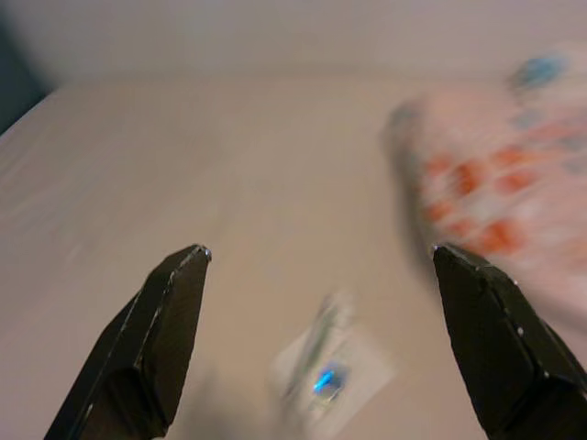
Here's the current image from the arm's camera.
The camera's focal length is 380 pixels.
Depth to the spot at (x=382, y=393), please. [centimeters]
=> 37.2 centimeters
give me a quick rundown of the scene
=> Two dark gripper fingers reach in from the bottom corners over a pale beige surface. A small whitish item with a bright blue spot lies between them, and a pinkish-white thing with orange-red patches sits on the right. Most of the view beyond the fingers is out of focus.
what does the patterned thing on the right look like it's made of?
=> It looks like a soft material, probably fabric or thin plastic, but it's too blurry to be certain.
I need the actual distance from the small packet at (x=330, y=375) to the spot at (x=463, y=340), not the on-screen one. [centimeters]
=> 32.3 centimeters
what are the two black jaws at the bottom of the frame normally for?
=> They're gripper fingers, used to grasp and hold objects.
